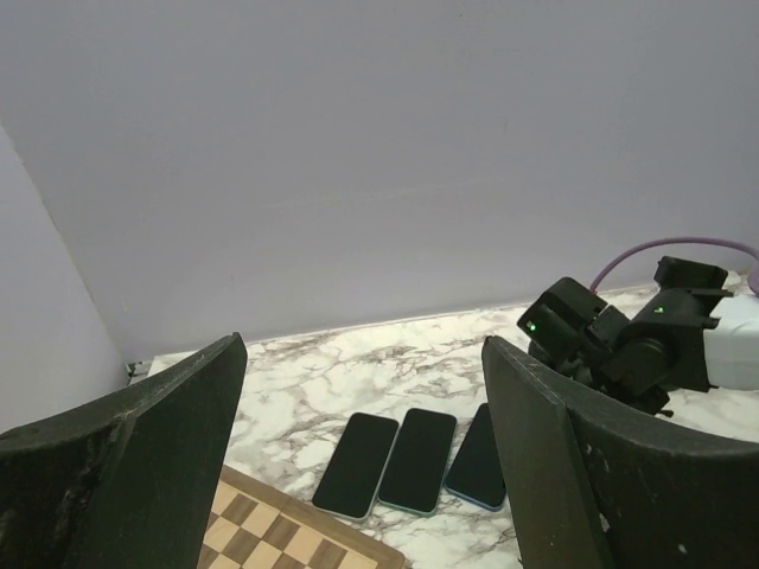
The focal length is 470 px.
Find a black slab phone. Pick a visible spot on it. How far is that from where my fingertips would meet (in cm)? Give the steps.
Where the fingertips would meet: pixel (362, 348), depth ≈ 14.9 cm
Black slab phone: pixel (346, 492), depth ≈ 54.4 cm
Ahead = object depth − fingertip depth = 54.4 − 14.9 = 39.5 cm
Right of the fingertips ≈ -3.6 cm
Down from the fingertips ≈ 21.9 cm
Distance = √(ahead² + right² + down²) = √(39.5² + (-3.6)² + 21.9²) = 45.3 cm
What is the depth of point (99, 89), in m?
0.573
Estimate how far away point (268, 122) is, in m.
0.625
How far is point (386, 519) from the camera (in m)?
0.522
